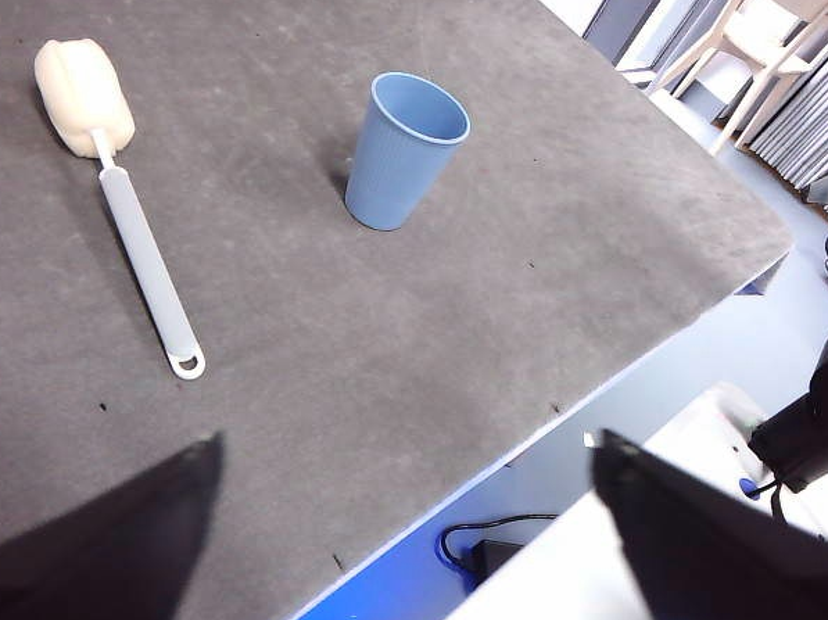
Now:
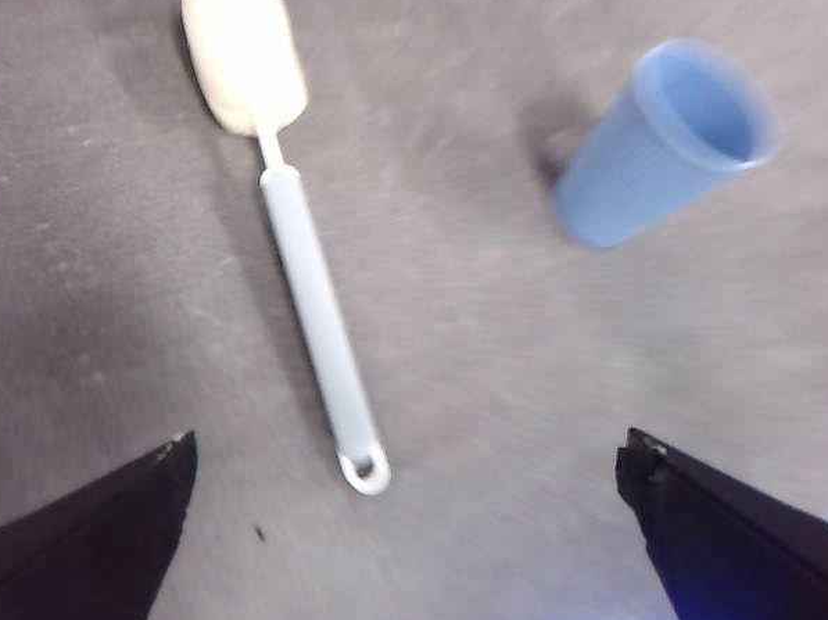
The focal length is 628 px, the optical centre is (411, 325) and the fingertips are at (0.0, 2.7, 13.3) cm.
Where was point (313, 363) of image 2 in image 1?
[145, 297]
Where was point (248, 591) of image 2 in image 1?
[94, 442]
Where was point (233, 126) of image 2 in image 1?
[78, 149]
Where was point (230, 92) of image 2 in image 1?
[73, 118]
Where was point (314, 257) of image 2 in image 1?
[142, 225]
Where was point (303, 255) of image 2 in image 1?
[133, 223]
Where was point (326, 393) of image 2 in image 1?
[156, 314]
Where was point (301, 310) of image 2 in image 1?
[133, 261]
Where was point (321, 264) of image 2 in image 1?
[148, 230]
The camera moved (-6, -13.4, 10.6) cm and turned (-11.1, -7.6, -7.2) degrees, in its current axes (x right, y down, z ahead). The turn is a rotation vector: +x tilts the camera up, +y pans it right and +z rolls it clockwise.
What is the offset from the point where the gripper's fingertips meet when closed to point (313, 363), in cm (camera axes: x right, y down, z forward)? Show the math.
Same point in image 1: (145, 297)
Lens distortion: small
With the camera's turn undone = (145, 297) rotated by (11.1, 7.6, 7.2) degrees = (245, 149)
Disparity in y = 149 - 363 = -214 px
Pixels from centre = 149 - 325 = -176 px
Depth = (focal length * move down - pixels from centre * move ahead) / disparity = (628 * (-13.4) - (-176) * 10.6) / (-214) = (-8415.2 - (-1865.6)) / (-214) = -6549.6 / (-214) = 30.6 cm
Right of the camera = (x - centre x) * depth / focal length = (313 - 411) * 30.6 / 628 = -4.8 cm
Down from the camera = (y - centre y) * depth / focal length = (363 - 325) * 30.6 / 628 = 1.9 cm
From the fingertips = (right, down, depth) - fingertips = (-4.8, 1.9, 30.6) - (0.0, 2.7, 13.3) = (-4.8, -0.8, 17.3) cm
Would the fingertips close on that exact spot? no
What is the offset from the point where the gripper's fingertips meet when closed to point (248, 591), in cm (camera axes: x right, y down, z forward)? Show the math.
Same point in image 1: (94, 442)
Lens distortion: small
With the camera's turn undone = (94, 442) rotated by (11.1, 7.6, 7.2) degrees = (191, 283)
Disparity in y = 283 - 591 = -308 px
Pixels from centre = 283 - 325 = -42 px
Depth = (focal length * move down - pixels from centre * move ahead) / disparity = (628 * (-13.4) - (-42) * 10.6) / (-308) = (-8415.2 - (-445.2)) / (-308) = -7970 / (-308) = 25.9 cm
Right of the camera = (x - centre x) * depth / focal length = (248 - 411) * 25.9 / 628 = -6.7 cm
Down from the camera = (y - centre y) * depth / focal length = (591 - 325) * 25.9 / 628 = 11.0 cm
From the fingertips = (right, down, depth) - fingertips = (-6.7, 11.0, 25.9) - (0.0, 2.7, 13.3) = (-6.7, 8.3, 12.6) cm
Would the fingertips close on that exact spot? no
